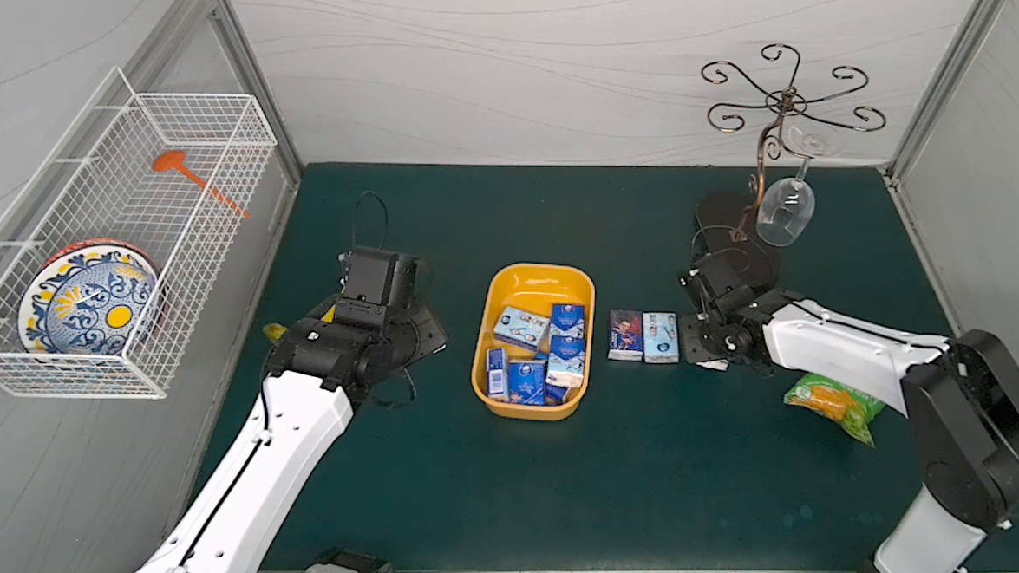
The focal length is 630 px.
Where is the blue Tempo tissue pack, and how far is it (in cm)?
(525, 380), 89.4 cm
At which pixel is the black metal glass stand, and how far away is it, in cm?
(727, 224), 111.5 cm
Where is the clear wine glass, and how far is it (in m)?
(786, 211), 0.907 m
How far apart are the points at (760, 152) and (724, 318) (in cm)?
36.5
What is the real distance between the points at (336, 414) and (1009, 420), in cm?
53.5
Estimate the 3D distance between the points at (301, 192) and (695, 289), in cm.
81.0
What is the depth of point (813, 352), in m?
0.609
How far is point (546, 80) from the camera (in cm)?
111.2
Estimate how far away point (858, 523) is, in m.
0.829
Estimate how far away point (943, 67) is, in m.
1.081
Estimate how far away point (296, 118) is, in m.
1.169
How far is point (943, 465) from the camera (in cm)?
49.0
